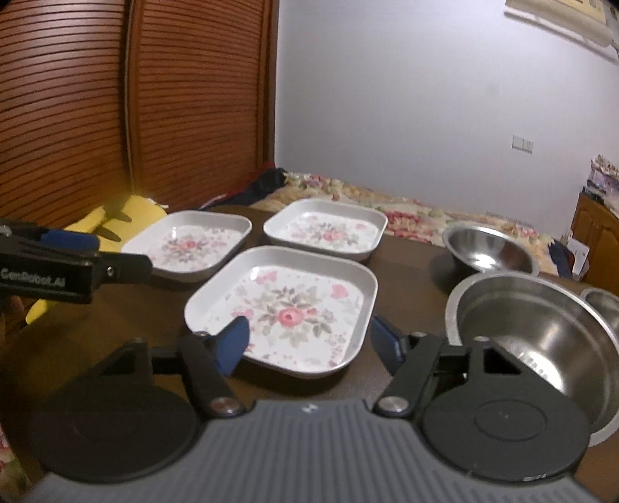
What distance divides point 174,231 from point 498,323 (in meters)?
0.405

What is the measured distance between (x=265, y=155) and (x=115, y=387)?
136.0cm

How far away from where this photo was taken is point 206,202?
1.050m

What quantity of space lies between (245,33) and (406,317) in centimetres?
123.0

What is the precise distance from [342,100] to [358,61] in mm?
333

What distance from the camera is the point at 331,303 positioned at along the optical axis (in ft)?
0.825

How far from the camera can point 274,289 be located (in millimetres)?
269

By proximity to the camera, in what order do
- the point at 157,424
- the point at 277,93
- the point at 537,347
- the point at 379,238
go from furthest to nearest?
the point at 277,93 > the point at 379,238 > the point at 537,347 > the point at 157,424

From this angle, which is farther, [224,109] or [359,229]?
[224,109]

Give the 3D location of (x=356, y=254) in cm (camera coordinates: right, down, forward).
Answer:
(4.9, 0.1, 30.8)

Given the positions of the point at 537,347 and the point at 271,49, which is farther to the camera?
the point at 271,49

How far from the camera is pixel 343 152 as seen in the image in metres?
2.058

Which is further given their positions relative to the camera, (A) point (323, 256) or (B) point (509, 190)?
(B) point (509, 190)

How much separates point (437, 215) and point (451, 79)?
110.8 cm

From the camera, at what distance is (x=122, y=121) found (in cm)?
62.8

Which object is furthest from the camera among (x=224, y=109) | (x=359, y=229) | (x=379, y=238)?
(x=224, y=109)

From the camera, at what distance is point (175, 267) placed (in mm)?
298

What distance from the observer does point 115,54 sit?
1.657 ft

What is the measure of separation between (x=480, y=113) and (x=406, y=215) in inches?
44.50

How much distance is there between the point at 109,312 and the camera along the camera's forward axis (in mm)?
224

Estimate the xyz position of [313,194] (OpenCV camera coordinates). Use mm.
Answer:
(12, -269, 1276)

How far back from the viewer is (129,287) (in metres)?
0.263

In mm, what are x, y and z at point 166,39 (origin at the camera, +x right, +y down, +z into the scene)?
(-445, -660, 612)
